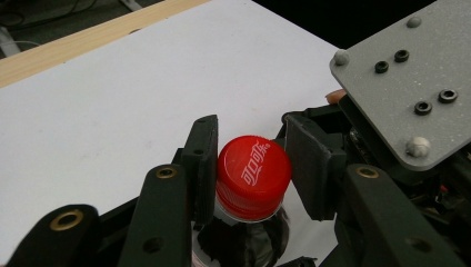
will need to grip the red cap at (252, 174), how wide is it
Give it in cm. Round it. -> I'd estimate 3 cm.
